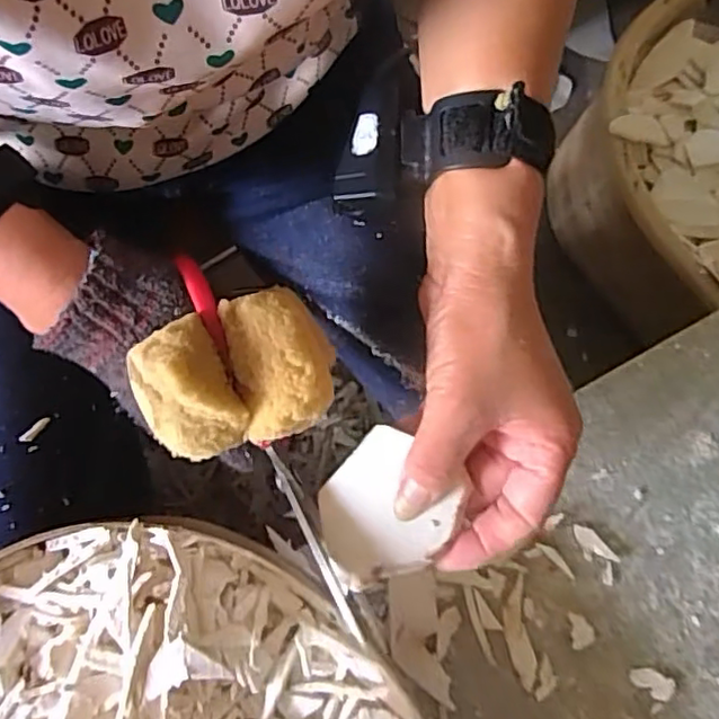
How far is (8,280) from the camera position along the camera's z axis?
0.873 feet

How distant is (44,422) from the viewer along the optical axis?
39.0 centimetres

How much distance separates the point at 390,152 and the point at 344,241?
126 mm

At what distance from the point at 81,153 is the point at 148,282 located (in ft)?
0.369

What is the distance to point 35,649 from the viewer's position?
34.5 cm

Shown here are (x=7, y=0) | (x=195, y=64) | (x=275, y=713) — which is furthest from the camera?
(x=275, y=713)

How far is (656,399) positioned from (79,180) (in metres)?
0.357

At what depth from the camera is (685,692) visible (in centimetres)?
41.0

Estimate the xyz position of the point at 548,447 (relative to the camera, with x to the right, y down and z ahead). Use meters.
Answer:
(0.074, 0.031, 0.304)

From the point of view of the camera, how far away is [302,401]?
27.0 cm

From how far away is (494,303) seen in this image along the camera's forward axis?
0.286m

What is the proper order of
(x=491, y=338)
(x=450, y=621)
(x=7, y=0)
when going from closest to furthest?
(x=7, y=0) → (x=491, y=338) → (x=450, y=621)

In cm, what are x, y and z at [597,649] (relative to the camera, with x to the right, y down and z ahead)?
(11.5, 13.9, 40.4)

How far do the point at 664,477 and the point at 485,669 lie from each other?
143 millimetres

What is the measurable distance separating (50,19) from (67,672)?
0.961 feet

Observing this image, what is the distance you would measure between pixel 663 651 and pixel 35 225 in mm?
381

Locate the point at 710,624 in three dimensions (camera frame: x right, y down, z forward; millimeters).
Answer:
(174, 127, 416)

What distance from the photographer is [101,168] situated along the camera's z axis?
0.338 m

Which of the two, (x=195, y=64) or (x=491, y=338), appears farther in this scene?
(x=491, y=338)

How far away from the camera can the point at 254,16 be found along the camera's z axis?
216mm

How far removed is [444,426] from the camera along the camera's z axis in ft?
0.964

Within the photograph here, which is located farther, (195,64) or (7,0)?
(195,64)
